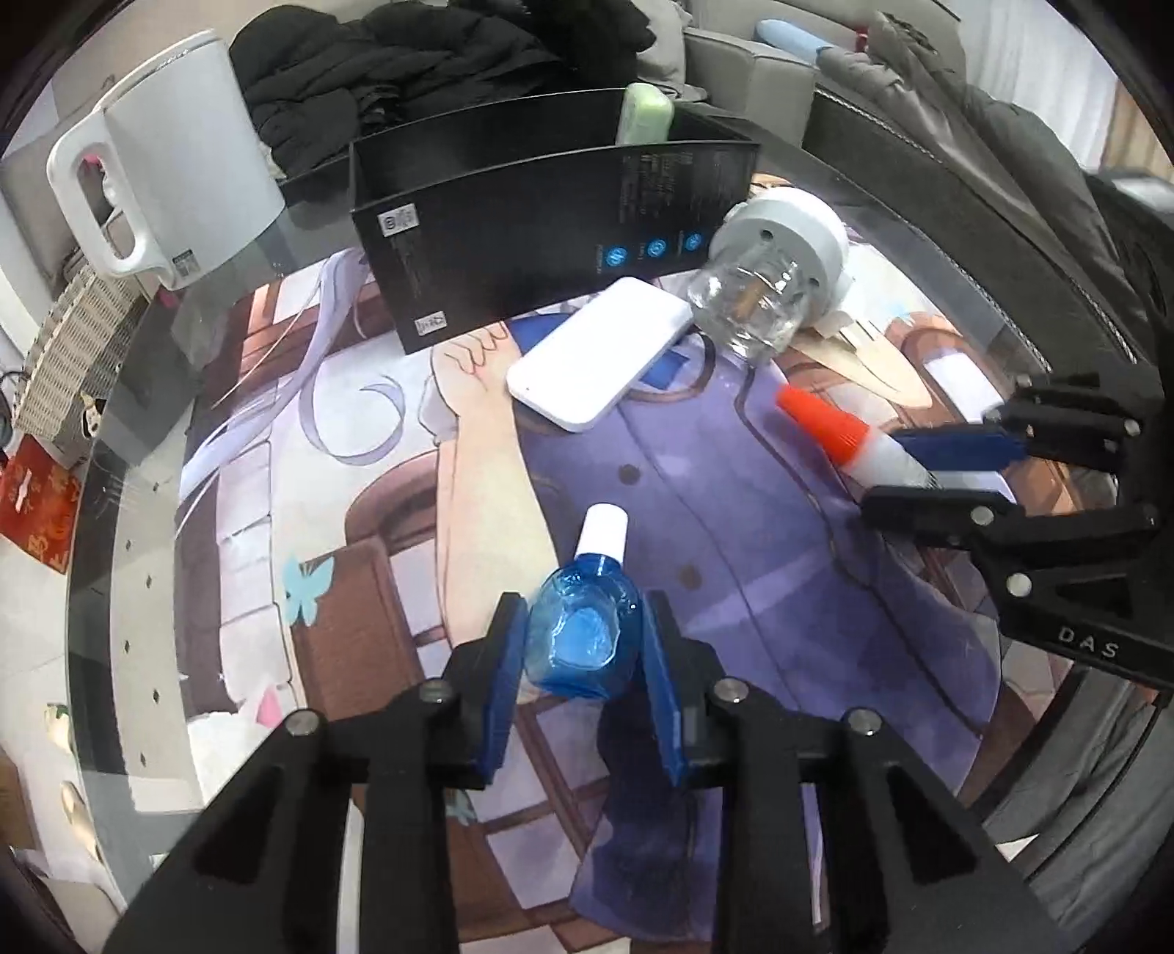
Q1. Which is safer from a crop that removes the top part of the photo, the small blue plastic bottle @ [585, 627] or the white power bank?
A1. the small blue plastic bottle

Q2. Which of the small blue plastic bottle @ [585, 627] or the white power bank could the wrist camera touch with a shorter straight move?
A2. the small blue plastic bottle

Q3. After turning the picture upside down, would the white power bank end up nearer the bottom edge than the small blue plastic bottle @ [585, 627]?
A3. yes

